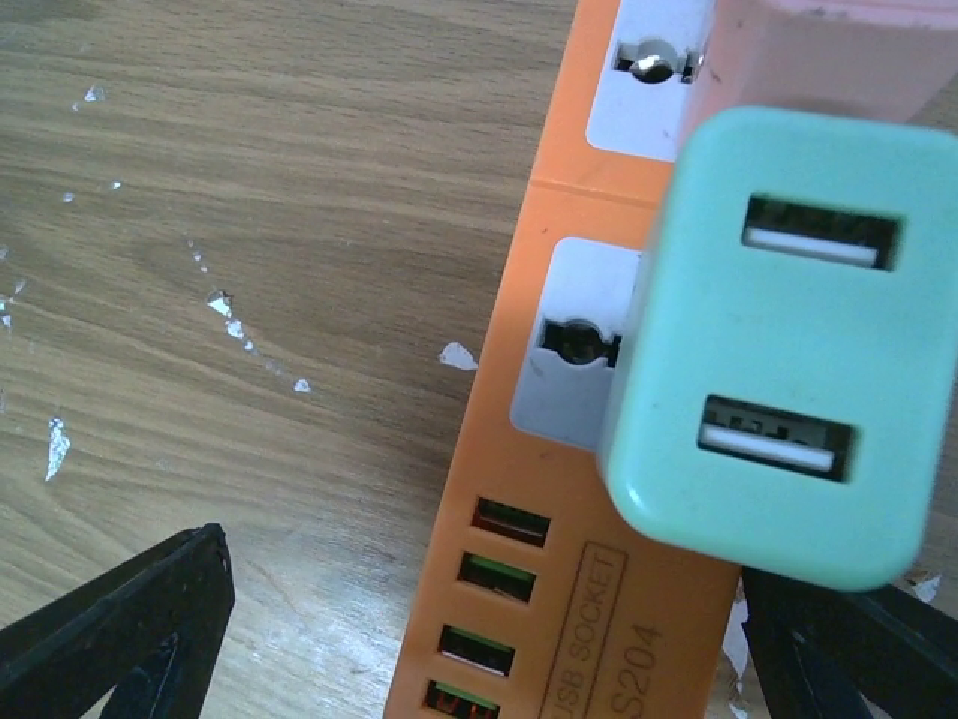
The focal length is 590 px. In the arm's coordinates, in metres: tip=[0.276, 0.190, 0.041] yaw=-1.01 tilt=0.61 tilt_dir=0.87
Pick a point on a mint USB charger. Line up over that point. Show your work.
Mint USB charger: at (779, 345)
Going straight down, the gripper lands at: (484, 563)
Gap right in the image: about 0.036 m
Gap up in the image: about 0.028 m
Image right, in the arm's axes = (cos(yaw), sin(yaw)) = (cos(-1.01), sin(-1.01)) = (0.532, -0.847)
Image up, in the arm's axes = (-sin(yaw), cos(yaw)) = (0.847, 0.532)
Move = gap right * image right + gap up * image up = 0.036 * (0.532, -0.847) + 0.028 * (0.847, 0.532) = (0.043, -0.016) m
Target = tip + move = (0.276, 0.190) + (0.043, -0.016) = (0.319, 0.174) m
Length of the move = sqrt(0.043^2 + (-0.016)^2) = 0.046 m
Lined up before moving (within 0.02 m)? 0.046 >= 0.02, so no
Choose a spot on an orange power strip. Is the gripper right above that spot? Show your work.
Orange power strip: at (502, 451)
Going straight down, the gripper lands at: (484, 563)
Gap right in the image: about 0.004 m
Gap up in the image: about 0.019 m
Image right, in the arm's axes = (cos(yaw), sin(yaw)) = (cos(-1.01), sin(-1.01)) = (0.532, -0.847)
Image up, in the arm's axes = (-sin(yaw), cos(yaw)) = (0.847, 0.532)
Move = gap right * image right + gap up * image up = 0.004 * (0.532, -0.847) + 0.019 * (0.847, 0.532) = (0.018, 0.007) m
Target = tip + move = (0.276, 0.190) + (0.018, 0.007) = (0.294, 0.197) m
Length of the move = sqrt(0.018^2 + 0.007^2) = 0.019 m
Lined up (within 0.02 m)? 0.019 < 0.02, so yes
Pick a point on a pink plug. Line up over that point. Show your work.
Pink plug: at (838, 45)
Going straight down, the gripper lands at: (484, 563)
Gap right in the image: about 0.044 m
Gap up in the image: about 0.057 m
Image right, in the arm's axes = (cos(yaw), sin(yaw)) = (cos(-1.01), sin(-1.01)) = (0.532, -0.847)
Image up, in the arm's axes = (-sin(yaw), cos(yaw)) = (0.847, 0.532)
Move = gap right * image right + gap up * image up = 0.044 * (0.532, -0.847) + 0.057 * (0.847, 0.532) = (0.072, -0.007) m
Target = tip + move = (0.276, 0.190) + (0.072, -0.007) = (0.348, 0.183) m
Length of the move = sqrt(0.072^2 + (-0.007)^2) = 0.072 m
Lined up before moving (within 0.02 m)? 0.072 >= 0.02, so no
